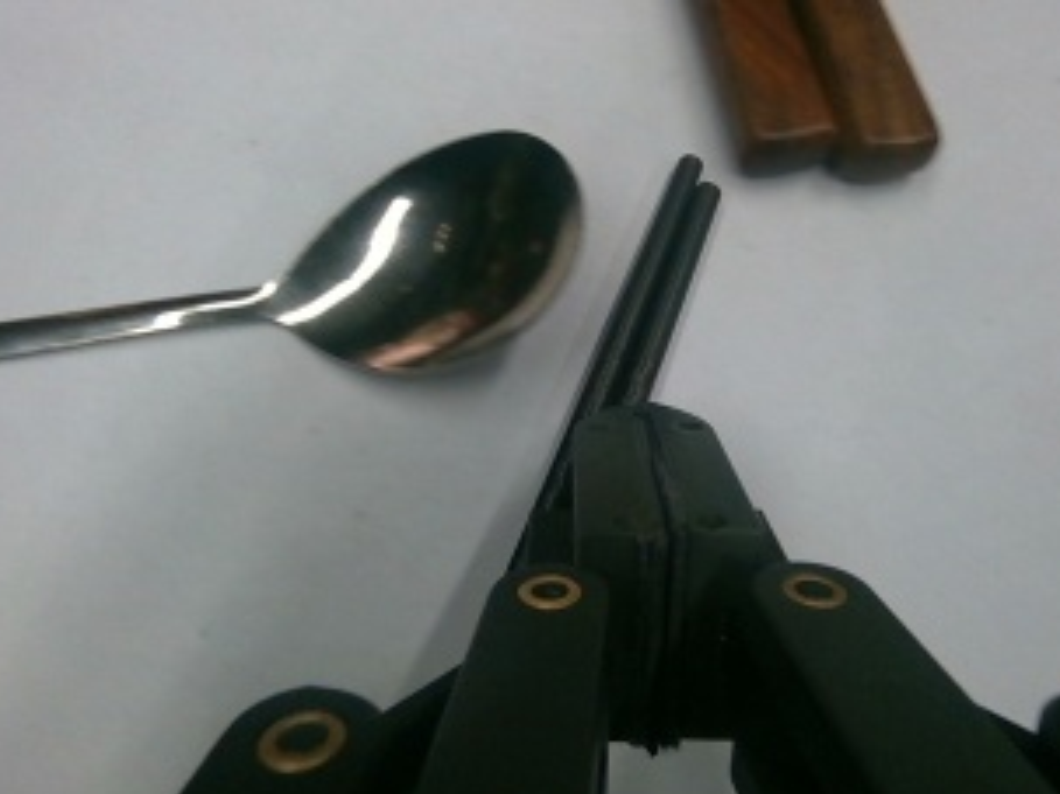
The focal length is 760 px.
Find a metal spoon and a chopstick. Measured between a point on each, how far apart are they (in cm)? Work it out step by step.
Metal spoon: at (428, 271), depth ≈ 11.6 cm
Chopstick: at (634, 337), depth ≈ 12.2 cm
Gap in the image plane ≈ 3.3 cm
Depth gap = 12.2 − 11.6 = 0.6 cm
Straight-line distance = √(gap in the image plane² + depth gap²) = √(3.3² + 0.6²) = 3.4 cm
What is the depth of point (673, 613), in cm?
7.5
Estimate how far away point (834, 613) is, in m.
0.066
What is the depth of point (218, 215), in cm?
13.1
